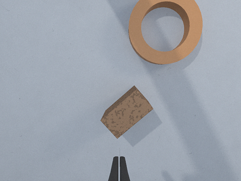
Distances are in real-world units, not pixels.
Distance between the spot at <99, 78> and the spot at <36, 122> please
about 15.1 cm
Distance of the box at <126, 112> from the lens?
about 23.3 cm
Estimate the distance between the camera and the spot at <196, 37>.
about 25.1 cm
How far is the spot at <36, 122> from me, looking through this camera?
about 30.5 cm
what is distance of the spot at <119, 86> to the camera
about 28.9 cm
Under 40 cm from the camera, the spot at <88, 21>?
yes
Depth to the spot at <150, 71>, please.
about 28.4 cm
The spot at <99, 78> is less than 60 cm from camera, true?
yes
